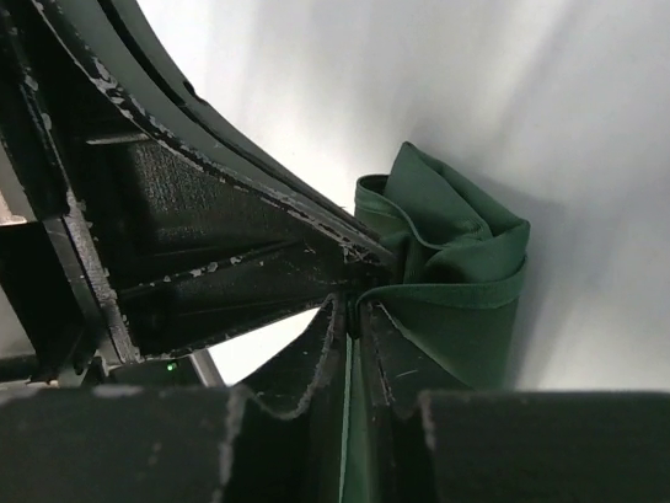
**How long would a straight line from the point at column 103, row 7 to the point at column 51, row 36 be in centimeters? Roughly is fine.**
About 2 centimetres.

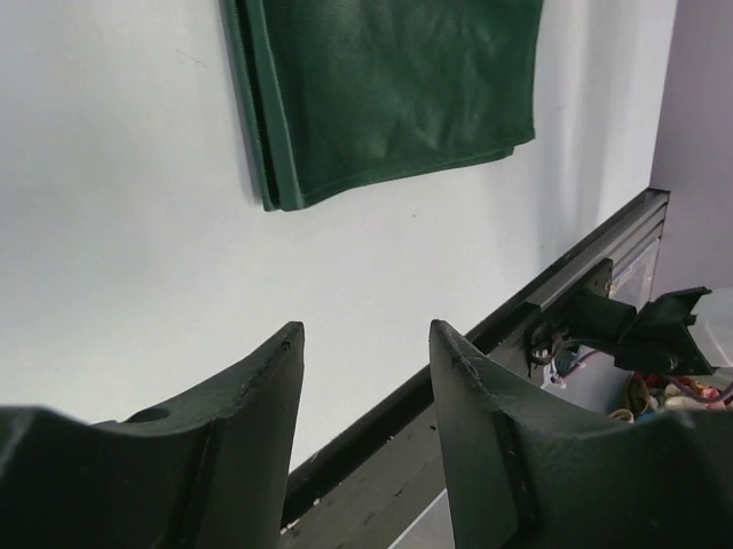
**How long would a straight line from the point at column 109, row 284 to the point at column 538, row 20 be in centimeters? Roughly is fine.**
About 35 centimetres.

